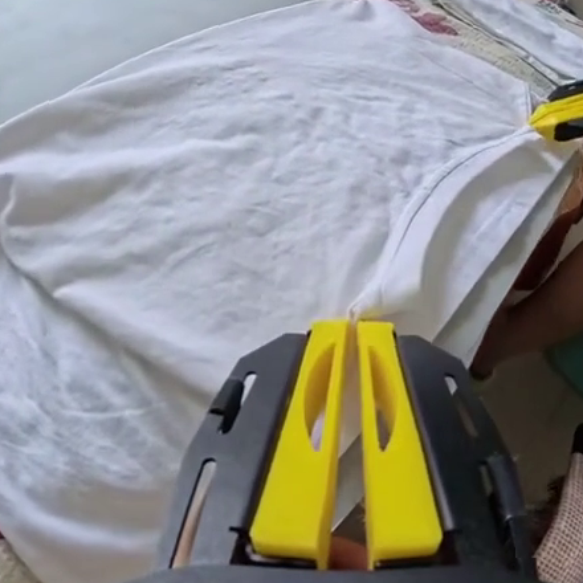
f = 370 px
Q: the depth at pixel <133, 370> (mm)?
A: 301
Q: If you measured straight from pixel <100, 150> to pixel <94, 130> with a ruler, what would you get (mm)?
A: 50
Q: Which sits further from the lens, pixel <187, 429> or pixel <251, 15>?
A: pixel <251, 15>
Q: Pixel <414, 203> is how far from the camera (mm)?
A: 396
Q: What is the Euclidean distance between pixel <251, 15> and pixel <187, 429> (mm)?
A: 776
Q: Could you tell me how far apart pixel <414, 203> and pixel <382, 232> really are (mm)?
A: 60
